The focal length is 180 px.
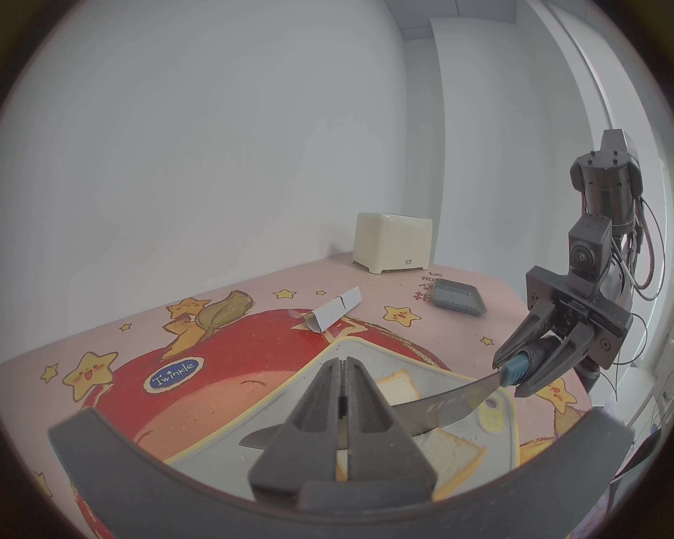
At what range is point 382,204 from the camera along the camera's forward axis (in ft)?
2.940

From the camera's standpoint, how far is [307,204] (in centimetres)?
46.2

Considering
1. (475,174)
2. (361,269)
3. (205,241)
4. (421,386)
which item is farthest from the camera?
(475,174)

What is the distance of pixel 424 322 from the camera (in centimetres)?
24.2

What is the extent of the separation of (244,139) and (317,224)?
29.0 cm

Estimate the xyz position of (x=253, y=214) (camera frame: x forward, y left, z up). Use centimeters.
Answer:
(33.6, 16.4, 10.5)

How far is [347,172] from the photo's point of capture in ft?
1.946

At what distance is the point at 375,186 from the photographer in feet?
2.609

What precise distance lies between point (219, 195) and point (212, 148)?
0.081 metres

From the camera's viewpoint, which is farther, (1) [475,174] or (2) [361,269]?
(1) [475,174]

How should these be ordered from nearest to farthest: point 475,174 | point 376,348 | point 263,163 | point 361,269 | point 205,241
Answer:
point 376,348 → point 205,241 → point 263,163 → point 361,269 → point 475,174

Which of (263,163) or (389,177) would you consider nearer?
(263,163)

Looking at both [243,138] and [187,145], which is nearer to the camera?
[187,145]

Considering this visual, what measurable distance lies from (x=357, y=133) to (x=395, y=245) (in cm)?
48.4

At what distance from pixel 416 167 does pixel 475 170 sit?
306 mm

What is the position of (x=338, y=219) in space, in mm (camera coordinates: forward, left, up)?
(602, -5, 162)

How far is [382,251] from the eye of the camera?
438 mm

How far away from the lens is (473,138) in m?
0.657

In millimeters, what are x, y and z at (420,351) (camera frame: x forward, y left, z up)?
(182, -92, -93)

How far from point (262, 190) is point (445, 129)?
3.074ft

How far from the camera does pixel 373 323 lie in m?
0.239

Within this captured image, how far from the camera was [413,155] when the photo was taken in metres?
0.838

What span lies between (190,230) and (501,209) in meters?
1.165
